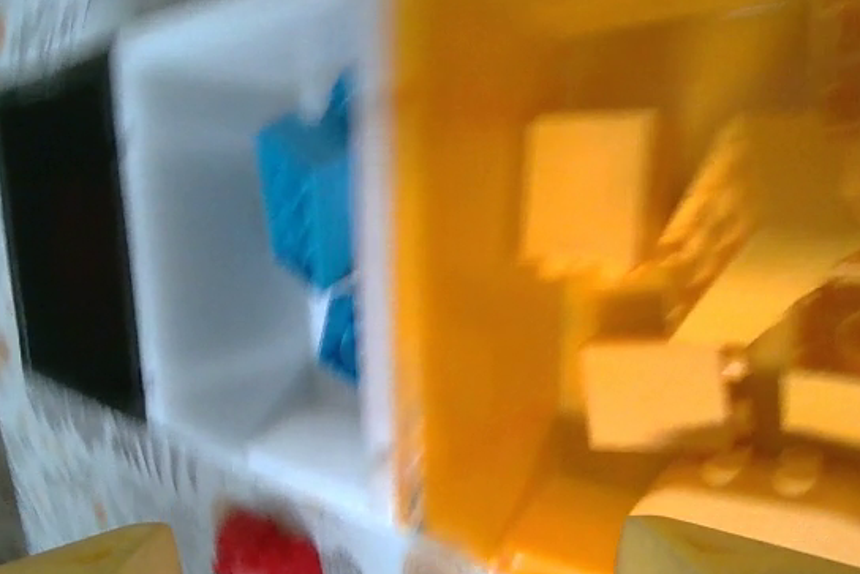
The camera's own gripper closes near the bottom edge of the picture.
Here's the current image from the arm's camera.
Should the end effector go left or right so it's aligned with the blue brick near (302,155)?
Left.
which direction should the robot hand go, and how much, to face the red lego near (264,565) straight on
Left by 6.0 cm and down by 16.3 cm.
How far in front of the tool tip does the blue brick near (302,155) sit along the gripper's pointing direction, ignoring sideways offset?
14.2 cm.
The blue lego near (339,348) left of the gripper?
Yes.
fingertips to the blue lego near (339,348), forward component along the tool axis only?
14.3 cm.
How far up or down in the gripper frame must the TCP shift to be aligned with the blue brick near (302,155)?
Up by 3.1 cm.
